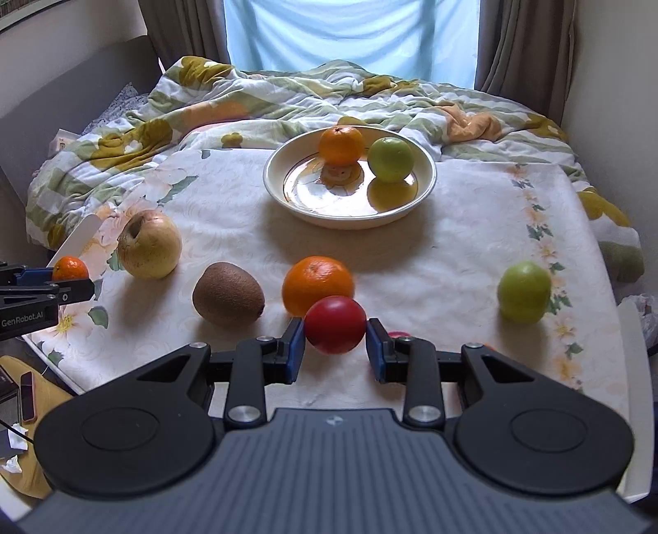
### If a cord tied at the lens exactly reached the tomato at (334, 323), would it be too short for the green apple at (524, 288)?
Yes

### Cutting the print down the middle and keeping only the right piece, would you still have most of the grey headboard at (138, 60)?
No

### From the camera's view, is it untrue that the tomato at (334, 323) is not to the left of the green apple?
Yes

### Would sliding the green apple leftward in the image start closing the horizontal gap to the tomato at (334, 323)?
Yes

